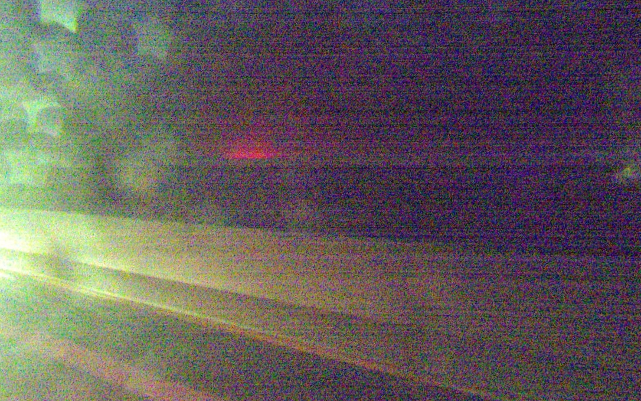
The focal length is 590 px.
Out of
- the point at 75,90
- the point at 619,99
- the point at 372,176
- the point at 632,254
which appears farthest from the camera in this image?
the point at 619,99

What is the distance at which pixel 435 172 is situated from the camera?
6.09 meters

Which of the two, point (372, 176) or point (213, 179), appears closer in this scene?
point (372, 176)

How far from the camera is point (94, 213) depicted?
25.7 feet

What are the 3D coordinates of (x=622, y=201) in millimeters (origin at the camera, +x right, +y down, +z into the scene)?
(2286, 4, 4430)

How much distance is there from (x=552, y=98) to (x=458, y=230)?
32.1 meters

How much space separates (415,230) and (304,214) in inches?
55.4

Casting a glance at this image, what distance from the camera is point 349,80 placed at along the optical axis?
42053 millimetres

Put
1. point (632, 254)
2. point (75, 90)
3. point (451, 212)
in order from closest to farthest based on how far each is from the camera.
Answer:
point (75, 90), point (632, 254), point (451, 212)

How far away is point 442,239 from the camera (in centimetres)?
430

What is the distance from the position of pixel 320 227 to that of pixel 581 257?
7.62ft

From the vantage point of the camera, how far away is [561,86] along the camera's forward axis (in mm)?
33084

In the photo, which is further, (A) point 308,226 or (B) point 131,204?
(B) point 131,204

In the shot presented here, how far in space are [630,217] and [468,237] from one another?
3.78ft

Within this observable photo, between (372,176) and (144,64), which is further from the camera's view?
(372,176)

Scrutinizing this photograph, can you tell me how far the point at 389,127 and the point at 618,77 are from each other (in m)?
17.3

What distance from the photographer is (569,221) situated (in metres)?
4.40

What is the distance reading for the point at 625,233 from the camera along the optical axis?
3.98 meters

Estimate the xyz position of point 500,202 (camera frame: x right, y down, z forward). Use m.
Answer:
(1.55, 0.02, 5.04)

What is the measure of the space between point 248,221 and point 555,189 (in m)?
2.99

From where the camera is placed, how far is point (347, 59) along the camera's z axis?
41.2 metres

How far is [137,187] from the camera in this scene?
29.5 ft

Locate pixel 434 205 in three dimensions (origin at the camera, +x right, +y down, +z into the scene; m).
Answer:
(1.04, 0.04, 5.41)
